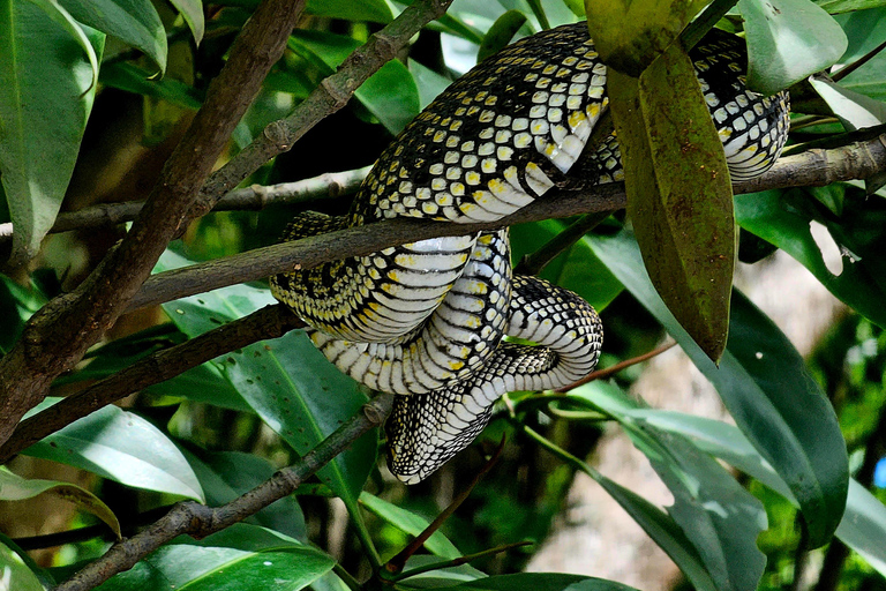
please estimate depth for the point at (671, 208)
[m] 0.54 m
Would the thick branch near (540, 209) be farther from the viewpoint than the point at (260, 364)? no
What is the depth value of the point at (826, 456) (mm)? 860 mm
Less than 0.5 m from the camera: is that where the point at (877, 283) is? no
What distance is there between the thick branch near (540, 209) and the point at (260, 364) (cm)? 34 cm
